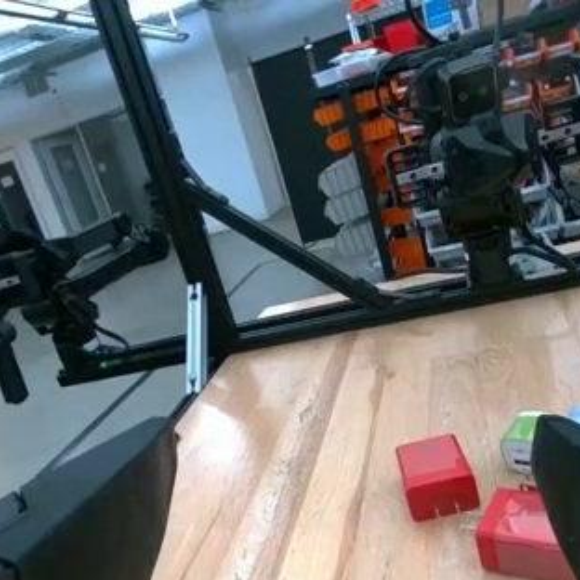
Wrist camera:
Prompt: I'm about to grab the red plug block at (434, 467). How wide is it? A rough figure will do. Say it as you would aloud.
Response: Four centimetres

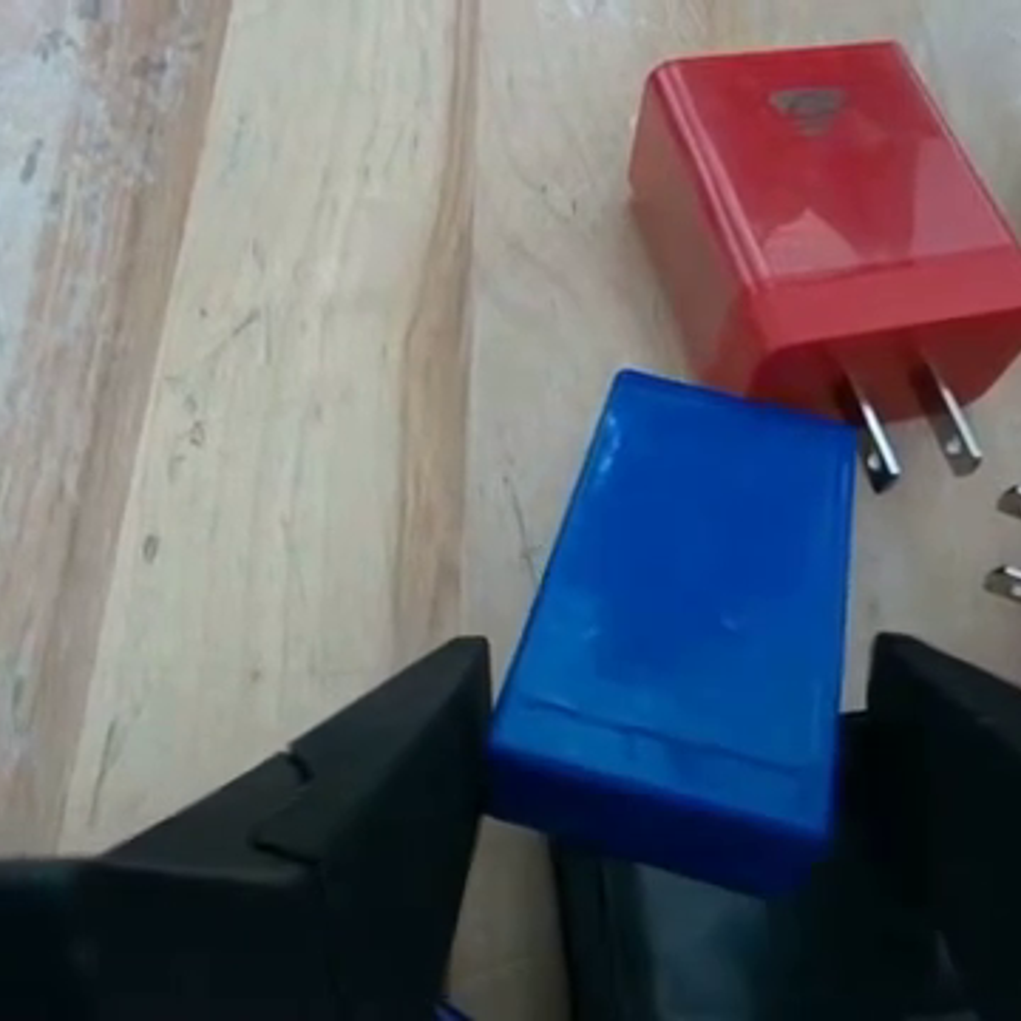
Prompt: I'm about to grab the shiny red plug at (857, 296). How wide is it? A rough figure will do. Say it as you would aloud.
Response: Five centimetres

